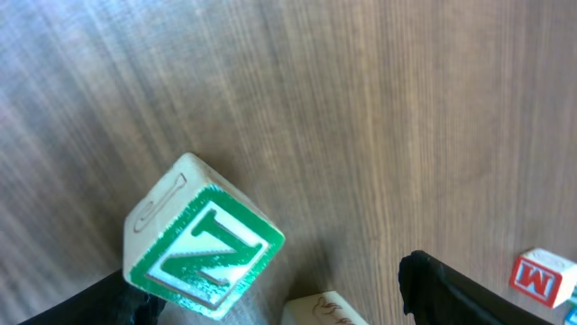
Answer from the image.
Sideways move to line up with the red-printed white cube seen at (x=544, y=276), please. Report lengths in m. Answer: right by 0.199 m
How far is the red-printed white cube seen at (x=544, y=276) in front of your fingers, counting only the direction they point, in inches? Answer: approximately 3.7 in
